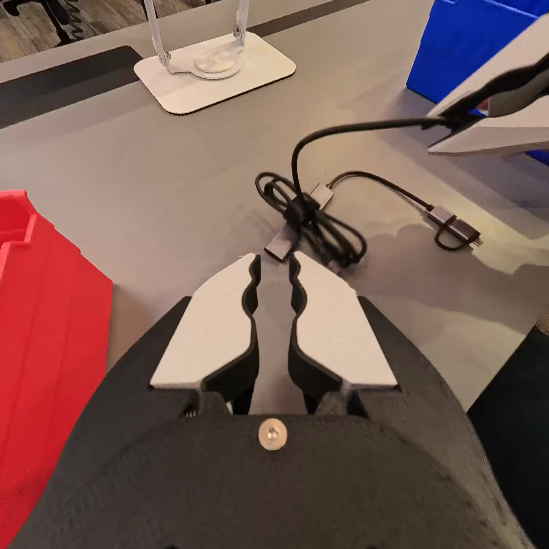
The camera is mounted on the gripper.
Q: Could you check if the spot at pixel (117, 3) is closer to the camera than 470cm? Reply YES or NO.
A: YES
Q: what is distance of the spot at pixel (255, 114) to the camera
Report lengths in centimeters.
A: It's 32.6cm away.
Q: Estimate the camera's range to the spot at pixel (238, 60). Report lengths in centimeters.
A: It's about 37.2cm away.
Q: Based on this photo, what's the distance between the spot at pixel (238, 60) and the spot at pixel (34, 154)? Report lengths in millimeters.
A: The distance is about 322mm.
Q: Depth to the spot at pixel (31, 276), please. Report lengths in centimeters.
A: Roughly 12.3cm.
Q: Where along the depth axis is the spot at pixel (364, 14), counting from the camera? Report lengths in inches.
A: About 18.4in.
